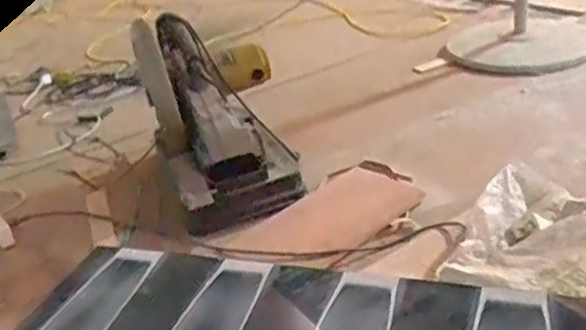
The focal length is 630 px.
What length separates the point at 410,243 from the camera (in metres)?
1.14

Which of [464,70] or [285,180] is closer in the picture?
[285,180]

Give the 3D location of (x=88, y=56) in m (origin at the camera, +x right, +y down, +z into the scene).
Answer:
(-0.781, -0.415, 2.397)

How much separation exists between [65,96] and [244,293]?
1.62 meters

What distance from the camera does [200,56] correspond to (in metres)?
1.24

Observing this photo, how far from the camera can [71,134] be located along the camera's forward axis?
1.77 metres

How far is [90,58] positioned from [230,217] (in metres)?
1.43

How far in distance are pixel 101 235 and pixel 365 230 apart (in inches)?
21.95

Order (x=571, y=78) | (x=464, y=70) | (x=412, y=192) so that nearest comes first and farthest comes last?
(x=412, y=192) < (x=571, y=78) < (x=464, y=70)

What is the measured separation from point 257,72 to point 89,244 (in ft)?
1.65

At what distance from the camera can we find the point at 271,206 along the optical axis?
4.119 feet

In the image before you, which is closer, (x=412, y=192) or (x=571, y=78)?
(x=412, y=192)

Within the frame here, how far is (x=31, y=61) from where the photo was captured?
2.40 m

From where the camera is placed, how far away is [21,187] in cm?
152.3

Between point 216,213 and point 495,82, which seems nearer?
point 216,213

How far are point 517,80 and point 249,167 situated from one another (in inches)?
33.43

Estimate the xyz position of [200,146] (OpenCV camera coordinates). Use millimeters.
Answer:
(-177, -35, 1202)

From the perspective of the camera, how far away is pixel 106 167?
158.3 centimetres

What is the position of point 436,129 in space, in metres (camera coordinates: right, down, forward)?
(0.327, -0.081, 1.441)

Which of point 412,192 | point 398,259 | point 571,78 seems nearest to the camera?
point 398,259

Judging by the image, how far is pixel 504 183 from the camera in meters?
1.07

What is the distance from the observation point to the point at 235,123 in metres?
1.21

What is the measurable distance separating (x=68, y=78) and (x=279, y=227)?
1354 mm
